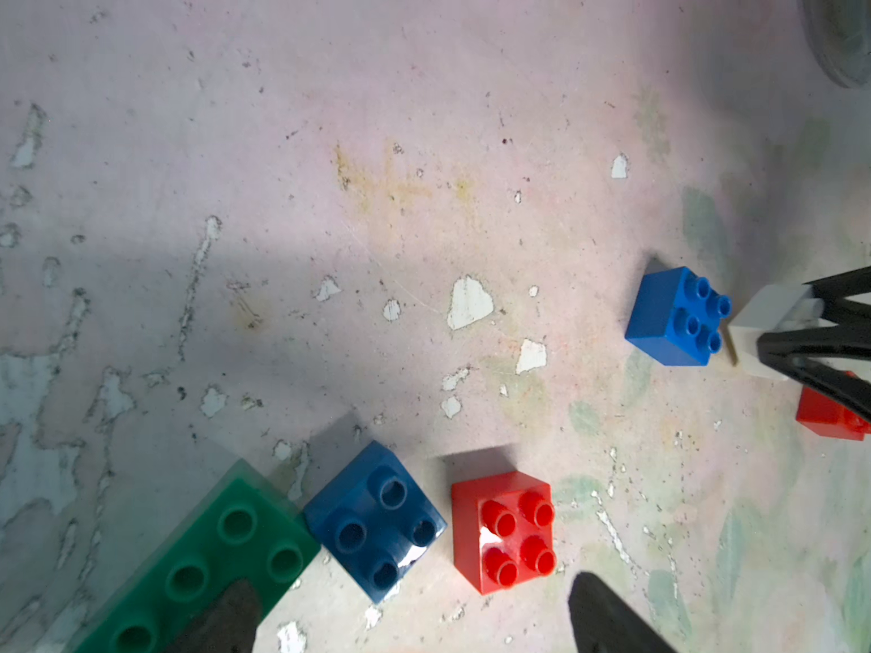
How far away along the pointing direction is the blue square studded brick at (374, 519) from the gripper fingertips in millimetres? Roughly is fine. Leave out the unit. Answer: 20
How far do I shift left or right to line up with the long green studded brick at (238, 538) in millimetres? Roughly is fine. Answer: 43 to the left
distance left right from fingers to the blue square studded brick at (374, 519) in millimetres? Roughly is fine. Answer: 12 to the left
